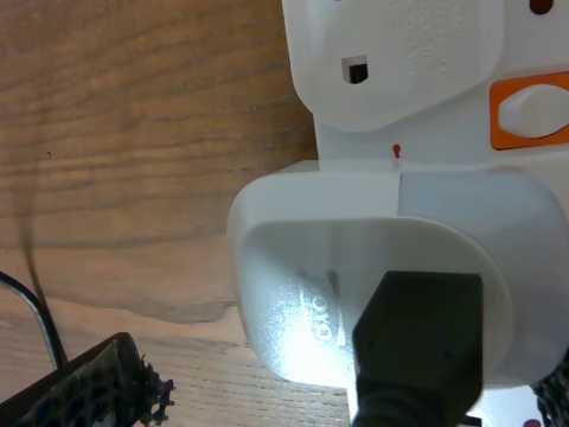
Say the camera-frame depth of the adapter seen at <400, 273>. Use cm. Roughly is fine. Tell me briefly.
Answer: About 7 centimeters.
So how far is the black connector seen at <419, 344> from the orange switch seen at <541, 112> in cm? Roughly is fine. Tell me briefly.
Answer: Somewhere around 7 centimeters.
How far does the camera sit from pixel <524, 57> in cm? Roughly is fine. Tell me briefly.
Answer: 8 centimeters from the camera.
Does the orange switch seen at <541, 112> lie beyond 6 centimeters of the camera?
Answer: Yes.
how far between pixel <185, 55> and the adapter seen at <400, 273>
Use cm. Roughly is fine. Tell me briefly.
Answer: About 11 centimeters, straight-line.
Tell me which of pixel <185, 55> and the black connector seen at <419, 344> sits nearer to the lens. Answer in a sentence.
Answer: The black connector seen at <419, 344> sits closer.
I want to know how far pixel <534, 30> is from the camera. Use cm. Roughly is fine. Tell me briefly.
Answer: Somewhere near 8 centimeters.
